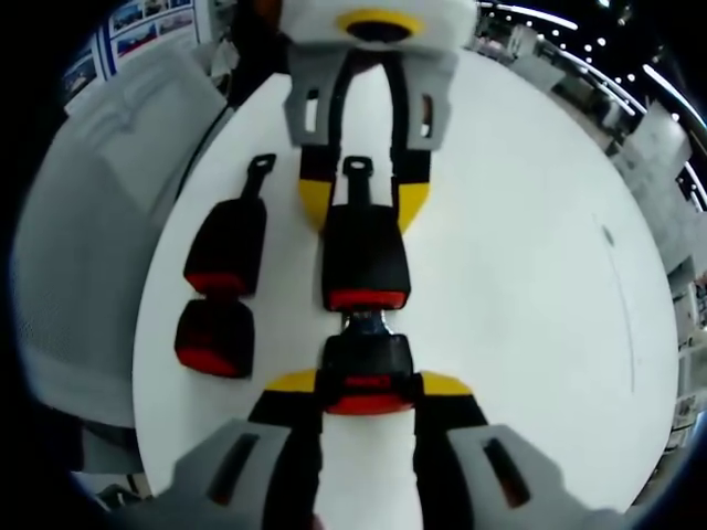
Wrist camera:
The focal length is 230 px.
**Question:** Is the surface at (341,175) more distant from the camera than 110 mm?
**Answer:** yes

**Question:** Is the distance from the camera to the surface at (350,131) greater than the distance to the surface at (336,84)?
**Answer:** yes

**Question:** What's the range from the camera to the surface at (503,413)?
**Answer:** 122 mm or so.

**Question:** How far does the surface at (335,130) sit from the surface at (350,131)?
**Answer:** Roughly 146 mm in a straight line.

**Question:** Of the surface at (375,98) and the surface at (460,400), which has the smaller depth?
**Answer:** The surface at (460,400), it seems.

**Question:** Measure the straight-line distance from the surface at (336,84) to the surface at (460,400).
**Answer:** ~160 mm

